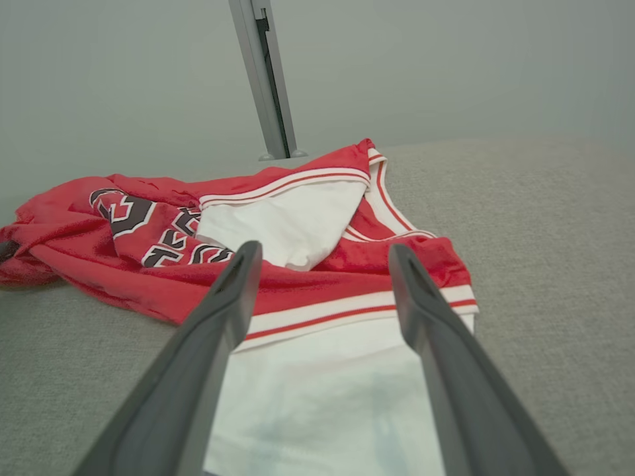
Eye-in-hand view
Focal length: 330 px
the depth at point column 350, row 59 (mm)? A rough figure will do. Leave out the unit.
573
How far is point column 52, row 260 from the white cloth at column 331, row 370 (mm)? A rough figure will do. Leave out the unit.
206
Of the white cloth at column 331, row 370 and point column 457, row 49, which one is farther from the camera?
point column 457, row 49
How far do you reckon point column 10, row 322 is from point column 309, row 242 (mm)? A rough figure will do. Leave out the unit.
222
